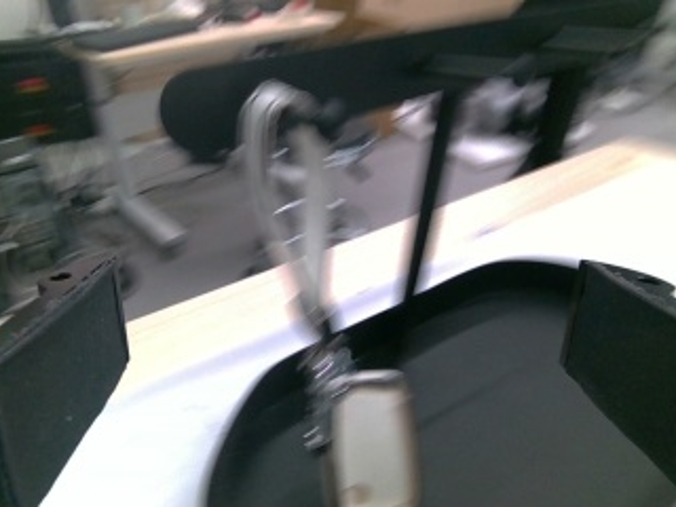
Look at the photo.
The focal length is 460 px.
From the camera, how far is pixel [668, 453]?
approximately 0.08 m
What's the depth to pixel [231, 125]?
approximately 0.12 m
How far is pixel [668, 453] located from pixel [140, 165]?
approximately 2.30 m
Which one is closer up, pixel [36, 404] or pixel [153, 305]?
pixel [36, 404]
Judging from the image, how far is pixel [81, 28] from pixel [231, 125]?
approximately 1.48 m
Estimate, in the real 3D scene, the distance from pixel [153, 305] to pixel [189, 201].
approximately 0.64 m
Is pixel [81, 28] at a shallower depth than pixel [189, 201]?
yes
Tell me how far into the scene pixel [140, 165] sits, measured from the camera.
approximately 2.10 m
